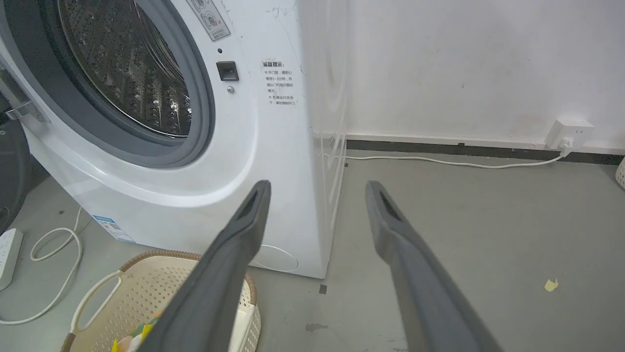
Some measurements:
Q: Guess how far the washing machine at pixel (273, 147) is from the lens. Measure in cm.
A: I'd say 31.3 cm.
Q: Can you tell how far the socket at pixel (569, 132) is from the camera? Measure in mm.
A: Around 696 mm.
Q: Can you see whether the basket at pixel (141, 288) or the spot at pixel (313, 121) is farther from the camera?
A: The basket at pixel (141, 288), it's more distant.
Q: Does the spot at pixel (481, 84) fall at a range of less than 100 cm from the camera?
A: yep
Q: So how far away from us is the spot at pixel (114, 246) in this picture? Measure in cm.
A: Estimated at 70.0 cm.
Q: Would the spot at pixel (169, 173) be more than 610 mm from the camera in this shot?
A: nope
